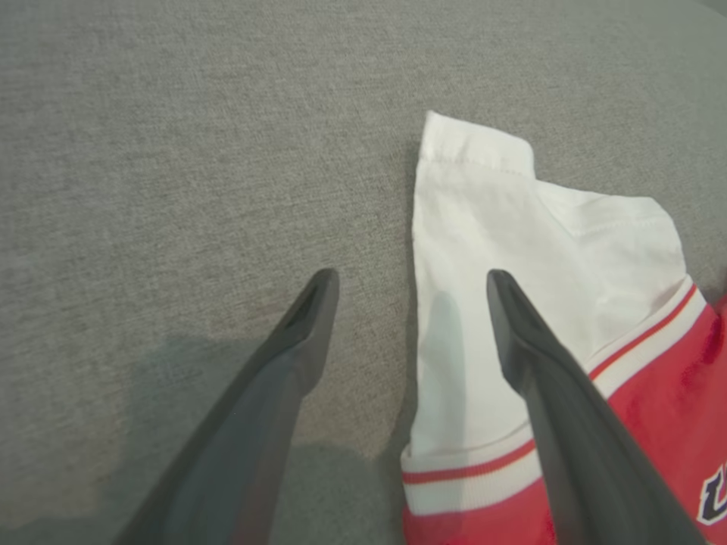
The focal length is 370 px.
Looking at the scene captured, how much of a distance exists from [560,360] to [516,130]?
14.7cm

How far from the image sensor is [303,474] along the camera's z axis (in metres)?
0.113

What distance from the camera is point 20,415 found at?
99 millimetres

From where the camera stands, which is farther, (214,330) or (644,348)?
(644,348)

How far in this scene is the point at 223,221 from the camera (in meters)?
0.126

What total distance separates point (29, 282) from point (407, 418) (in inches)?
4.63

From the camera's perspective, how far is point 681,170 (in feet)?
0.708

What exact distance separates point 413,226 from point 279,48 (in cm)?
9.5

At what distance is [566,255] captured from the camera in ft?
0.478

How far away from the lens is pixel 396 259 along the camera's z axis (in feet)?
0.457

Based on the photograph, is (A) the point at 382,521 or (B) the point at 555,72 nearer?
(A) the point at 382,521

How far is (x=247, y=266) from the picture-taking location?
0.124 metres

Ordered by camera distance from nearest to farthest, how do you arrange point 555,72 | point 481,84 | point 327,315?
point 327,315 < point 481,84 < point 555,72

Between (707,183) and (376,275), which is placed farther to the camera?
(707,183)

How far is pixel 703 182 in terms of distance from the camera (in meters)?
0.221

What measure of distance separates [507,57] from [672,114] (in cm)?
14.6

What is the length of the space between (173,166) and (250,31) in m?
0.073

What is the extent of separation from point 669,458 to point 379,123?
0.189 metres

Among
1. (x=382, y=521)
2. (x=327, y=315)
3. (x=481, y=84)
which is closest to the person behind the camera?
(x=327, y=315)

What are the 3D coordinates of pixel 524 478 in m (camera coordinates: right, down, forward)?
(0.051, 0.066, 0.114)

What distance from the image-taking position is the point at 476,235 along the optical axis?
0.467ft

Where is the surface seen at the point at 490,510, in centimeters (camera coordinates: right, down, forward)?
(4.0, 7.5, 11.3)

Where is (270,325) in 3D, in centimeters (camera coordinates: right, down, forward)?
(-2.9, 1.7, 12.1)
